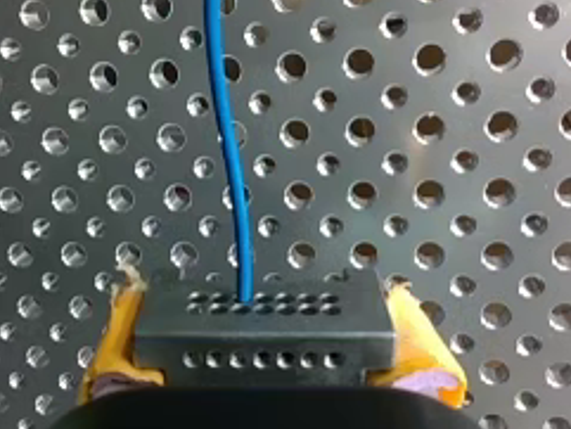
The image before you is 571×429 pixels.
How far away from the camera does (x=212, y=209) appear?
0.761 ft

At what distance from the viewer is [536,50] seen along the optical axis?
20.4 centimetres

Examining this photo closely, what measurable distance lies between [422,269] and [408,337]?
11.2 centimetres

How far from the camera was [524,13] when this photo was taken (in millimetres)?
201

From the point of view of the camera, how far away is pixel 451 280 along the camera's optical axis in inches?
8.96

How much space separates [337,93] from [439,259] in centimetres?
6.2

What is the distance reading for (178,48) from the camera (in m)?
0.217

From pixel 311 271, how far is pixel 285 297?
0.112 m

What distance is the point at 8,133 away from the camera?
0.768 feet

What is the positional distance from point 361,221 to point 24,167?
114mm

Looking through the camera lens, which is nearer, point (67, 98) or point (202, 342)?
point (202, 342)

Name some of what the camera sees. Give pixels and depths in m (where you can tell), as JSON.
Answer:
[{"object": "blue cable", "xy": [223, 114]}, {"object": "perforated table", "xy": [515, 150], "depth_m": 0.213}, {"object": "black connector", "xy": [261, 344], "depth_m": 0.111}]

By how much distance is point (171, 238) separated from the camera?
237 millimetres

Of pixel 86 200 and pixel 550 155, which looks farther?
pixel 86 200

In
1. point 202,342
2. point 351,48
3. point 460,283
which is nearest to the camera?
point 202,342

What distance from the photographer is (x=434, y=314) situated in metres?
0.237

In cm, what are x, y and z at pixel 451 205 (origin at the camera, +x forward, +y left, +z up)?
(22.0, -5.0, 0.3)

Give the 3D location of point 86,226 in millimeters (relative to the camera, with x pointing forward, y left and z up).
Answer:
(240, 68, -4)
